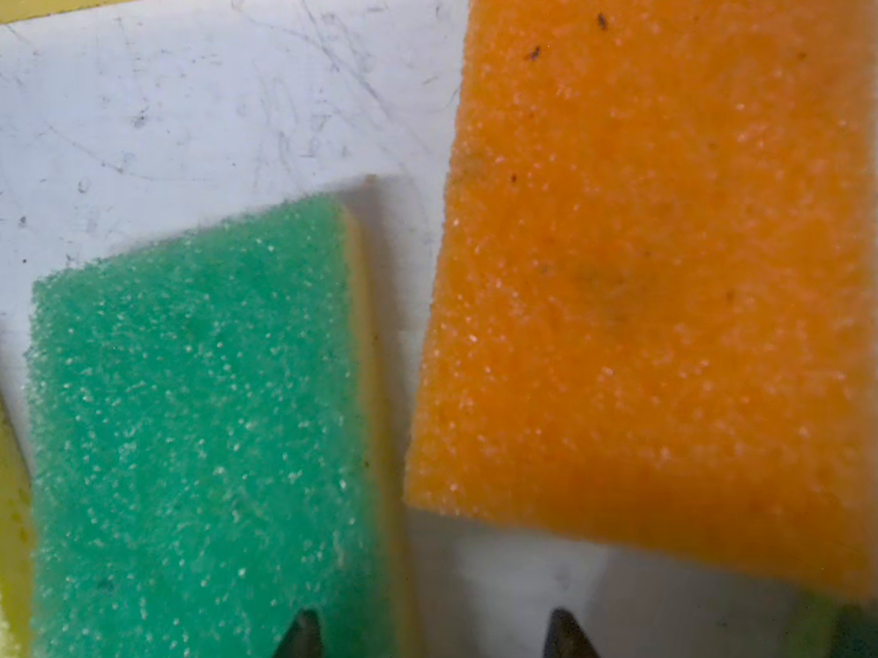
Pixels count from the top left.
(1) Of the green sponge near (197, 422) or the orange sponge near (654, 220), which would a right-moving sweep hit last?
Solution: the orange sponge
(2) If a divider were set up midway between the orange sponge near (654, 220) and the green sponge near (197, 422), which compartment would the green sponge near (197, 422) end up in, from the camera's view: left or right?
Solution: left
